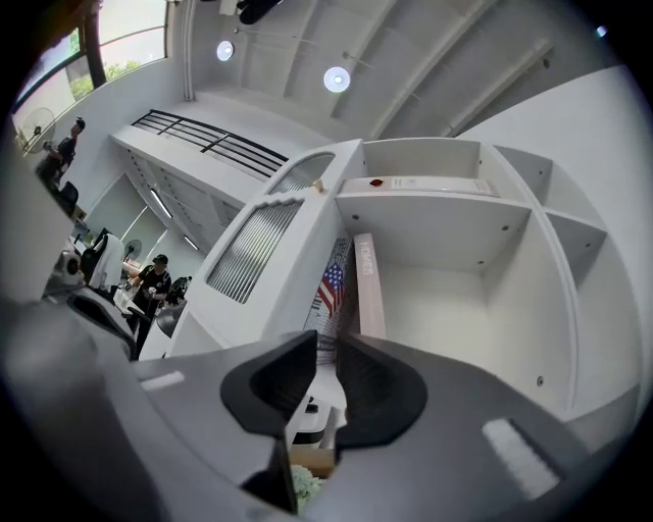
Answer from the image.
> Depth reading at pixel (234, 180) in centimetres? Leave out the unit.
179.4
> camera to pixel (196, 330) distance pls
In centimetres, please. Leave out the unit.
29.3
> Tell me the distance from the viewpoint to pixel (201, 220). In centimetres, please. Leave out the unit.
302.6
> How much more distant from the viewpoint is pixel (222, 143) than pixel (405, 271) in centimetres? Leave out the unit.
174.2
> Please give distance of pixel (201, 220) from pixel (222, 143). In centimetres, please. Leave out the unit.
186.3
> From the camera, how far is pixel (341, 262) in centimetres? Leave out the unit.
30.4
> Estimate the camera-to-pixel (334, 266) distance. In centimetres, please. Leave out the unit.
30.3
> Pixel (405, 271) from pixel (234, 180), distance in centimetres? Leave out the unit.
232.2
